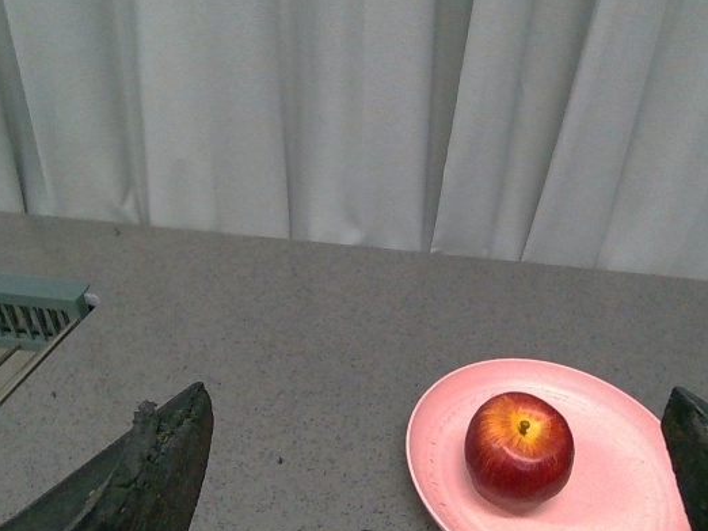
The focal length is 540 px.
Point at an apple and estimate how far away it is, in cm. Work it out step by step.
Location: (517, 437)
Edges: (492, 503), (543, 401)
Apparent span = √((543 − 492)² + (503 − 401)²) = 114 px
Physical span ≈ 8.3 cm
Distance from the camera = focal length × physical span / apparent span = 540 × 8.3 / 114 = 39.3 cm
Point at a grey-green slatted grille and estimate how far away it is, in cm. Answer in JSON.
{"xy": [8, 319], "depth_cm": 64.7}
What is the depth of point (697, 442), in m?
0.089
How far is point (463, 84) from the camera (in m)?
0.621
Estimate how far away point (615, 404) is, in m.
0.489
